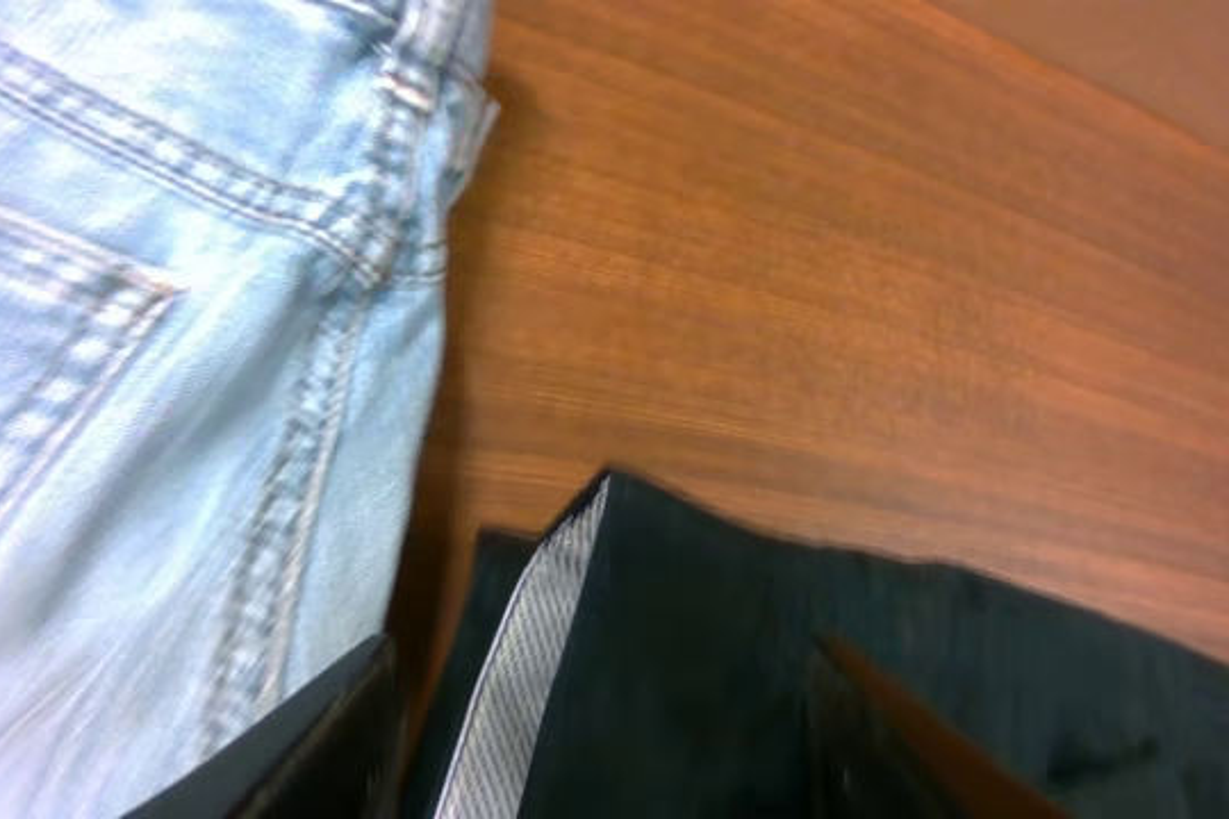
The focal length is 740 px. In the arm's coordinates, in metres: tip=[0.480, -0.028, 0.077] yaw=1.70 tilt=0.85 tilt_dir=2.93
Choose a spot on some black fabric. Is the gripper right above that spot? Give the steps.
Black fabric: at (1139, 731)
Where the gripper would land: (483, 667)
Gap right in the image ~ 0.191 m
Gap up in the image ~ -0.017 m
Image right, in the arm's axes = (cos(yaw), sin(yaw)) = (cos(1.70), sin(1.70)) = (-0.129, 0.992)
Image up, in the arm's axes = (-sin(yaw), cos(yaw)) = (-0.992, -0.129)
Move = gap right * image right + gap up * image up = 0.191 * (-0.129, 0.992) + (-0.017) * (-0.992, -0.129) = (-0.008, 0.192) m
Target = tip + move = (0.480, -0.028) + (-0.008, 0.192) = (0.472, 0.164) m
Length of the move = sqrt((-0.008)**2 + 0.192**2) = 0.192 m
Lined up (within 0.02 m)? 0.192 >= 0.02, so no
